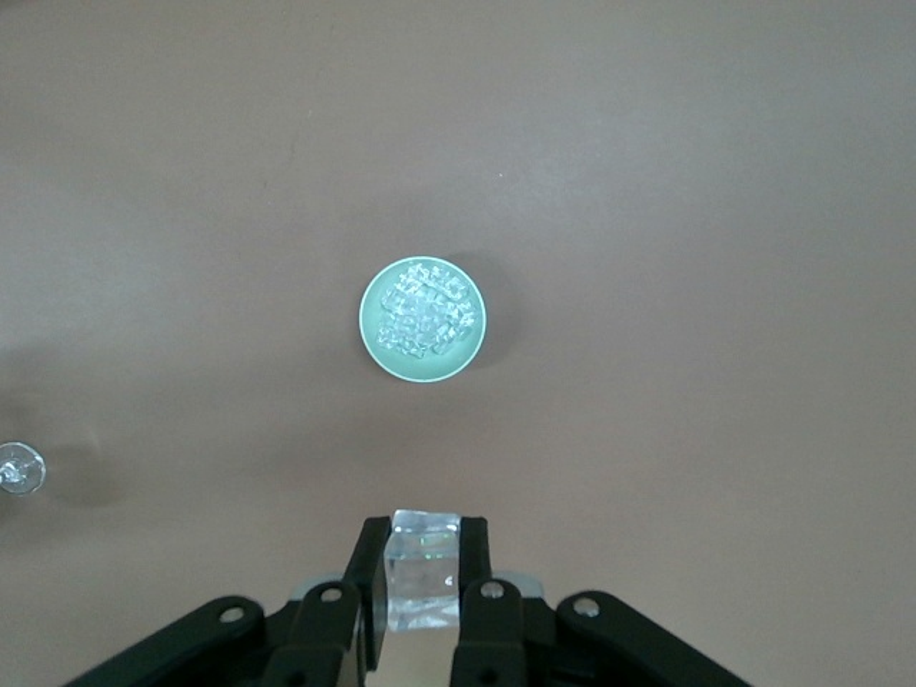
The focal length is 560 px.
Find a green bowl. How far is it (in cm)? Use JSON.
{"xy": [431, 368], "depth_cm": 61.3}
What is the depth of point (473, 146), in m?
0.604
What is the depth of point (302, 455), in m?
0.674
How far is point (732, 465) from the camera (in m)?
0.652
